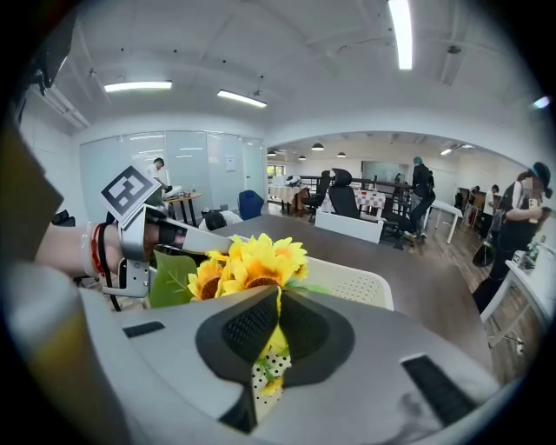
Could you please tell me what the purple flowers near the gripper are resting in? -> The flowers near the gripper are actually yellow, and they seem to be resting in a pale basket.
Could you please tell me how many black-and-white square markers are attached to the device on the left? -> There is one black-and-white square marker visible on the device.
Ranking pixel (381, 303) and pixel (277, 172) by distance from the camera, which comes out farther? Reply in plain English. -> Pixel (277, 172) is farther.
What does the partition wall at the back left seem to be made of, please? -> Frosted glass
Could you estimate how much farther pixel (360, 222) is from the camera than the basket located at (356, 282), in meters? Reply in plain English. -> About 0.38m further away.
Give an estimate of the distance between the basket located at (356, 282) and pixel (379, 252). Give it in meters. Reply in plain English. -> It's about 0.39m.
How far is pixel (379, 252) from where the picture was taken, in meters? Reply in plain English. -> Close to 0.47m.
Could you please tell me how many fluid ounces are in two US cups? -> There are 16 US fluid ounces in two US cups.
